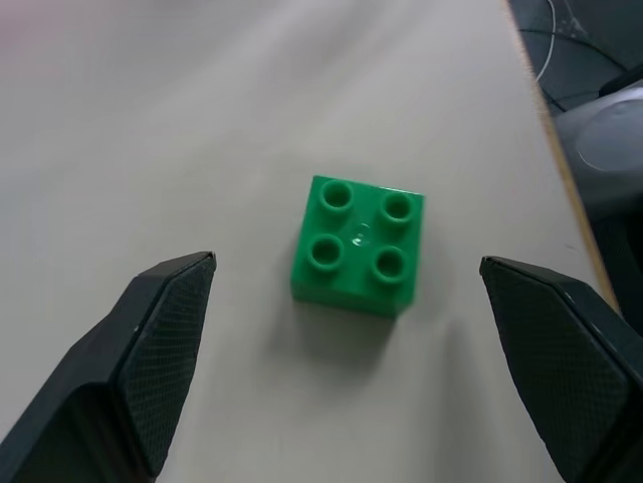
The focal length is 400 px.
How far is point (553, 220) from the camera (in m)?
0.132
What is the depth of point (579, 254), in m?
0.127
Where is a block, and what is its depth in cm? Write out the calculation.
Location: (358, 247)
Edge pixels: (348, 308), (371, 185)
Size in the image = sqrt((371 - 348)**2 + (308 - 185)**2) = 125 px
Real size ~ 3.5 cm
Depth = focal length * real size / size in the image = 400 * 3.5 / 125 = 11.2 cm
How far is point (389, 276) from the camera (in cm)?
10.4
